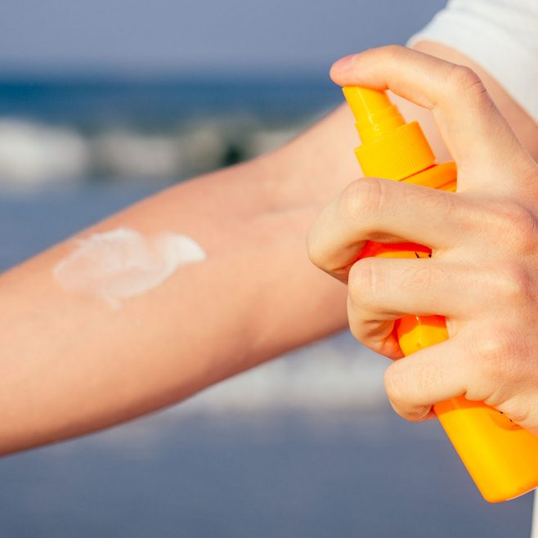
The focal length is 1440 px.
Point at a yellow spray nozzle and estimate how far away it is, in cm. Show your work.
Pixel: (387, 136)
Endpoints: (350, 86), (414, 173)
Apparent span = √((414 - 350)² + (173 - 86)²) = 108 px
Actual span ≈ 3.9 cm
Depth = focal length × actual span / apparent span = 1440 × 3.9 / 108 = 52.0 cm
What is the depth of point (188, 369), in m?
0.63
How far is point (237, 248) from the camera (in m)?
0.65
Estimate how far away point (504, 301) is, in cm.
46.9
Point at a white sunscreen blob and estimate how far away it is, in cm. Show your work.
Pixel: (125, 262)
Endpoints: (54, 275), (201, 248)
Apparent span = √((201 - 54)² + (275 - 248)²) = 149 px
Actual span ≈ 6.9 cm
Depth = focal length × actual span / apparent span = 1440 × 6.9 / 149 = 66.7 cm
